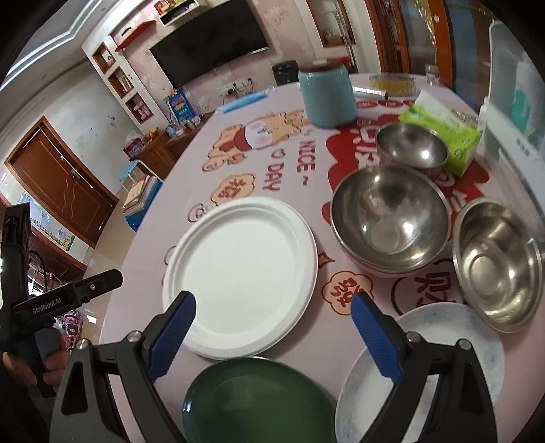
Prompt: What's the z-distance of point <99, 222> from the camera?
[a] 0.71m
[b] 2.41m
[c] 1.31m
[d] 0.38m
Response: [b] 2.41m

Prompt: Tell me: point <171, 96> or point <349, 102>, which is nearer the camera?
[a] point <171, 96>
[b] point <349, 102>
Response: [b] point <349, 102>

Prompt: Tell me the distance from the viewpoint to point <161, 133>.
[a] 0.97m
[b] 1.92m
Response: [b] 1.92m

